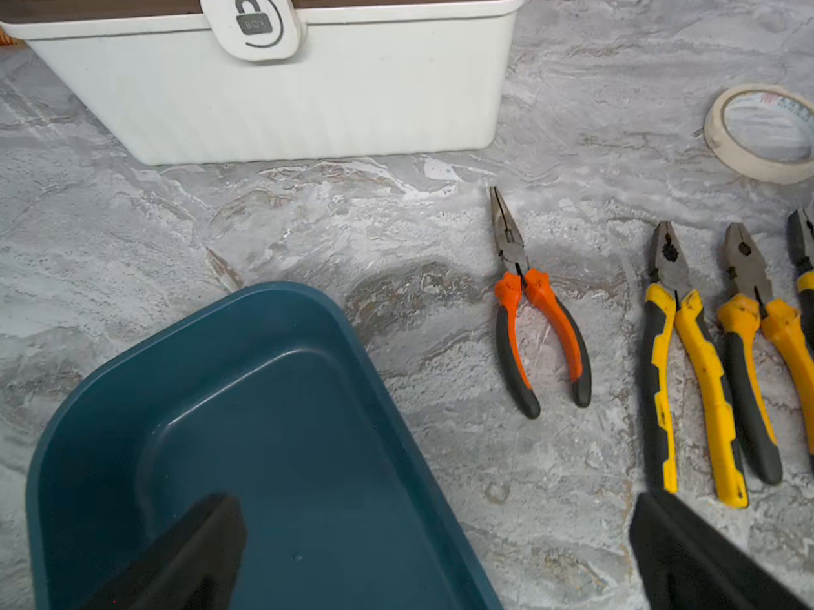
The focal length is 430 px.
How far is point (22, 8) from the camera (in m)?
0.25
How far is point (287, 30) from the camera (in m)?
0.25
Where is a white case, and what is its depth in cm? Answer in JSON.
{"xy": [283, 84], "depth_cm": 29.9}
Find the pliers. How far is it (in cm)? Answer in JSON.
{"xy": [748, 272], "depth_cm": 29.8}
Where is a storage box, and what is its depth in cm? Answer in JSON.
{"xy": [297, 446], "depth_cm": 26.6}
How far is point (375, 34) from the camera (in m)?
0.27
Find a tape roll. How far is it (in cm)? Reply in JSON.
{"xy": [771, 134], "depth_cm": 37.7}
